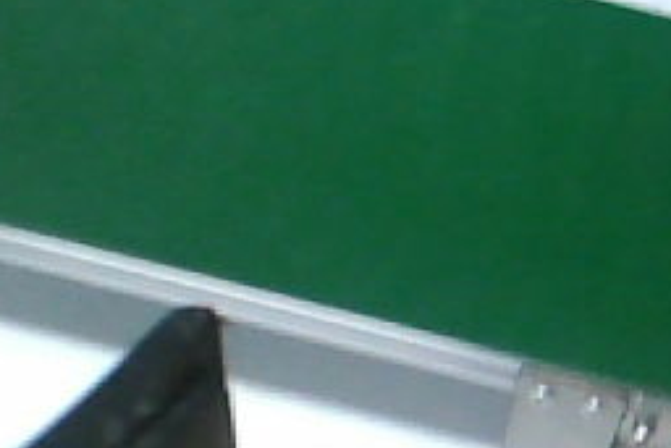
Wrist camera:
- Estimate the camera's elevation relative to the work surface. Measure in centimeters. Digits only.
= 42.6
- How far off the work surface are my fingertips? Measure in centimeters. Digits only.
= 31.5
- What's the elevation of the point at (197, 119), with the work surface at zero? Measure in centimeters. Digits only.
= 7.0
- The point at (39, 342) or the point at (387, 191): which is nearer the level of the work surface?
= point at (39, 342)
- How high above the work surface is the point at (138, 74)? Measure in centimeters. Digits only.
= 7.1
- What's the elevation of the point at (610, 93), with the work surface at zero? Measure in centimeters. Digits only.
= 6.9
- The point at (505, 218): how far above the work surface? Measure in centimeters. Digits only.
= 6.9
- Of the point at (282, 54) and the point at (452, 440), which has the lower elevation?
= point at (452, 440)
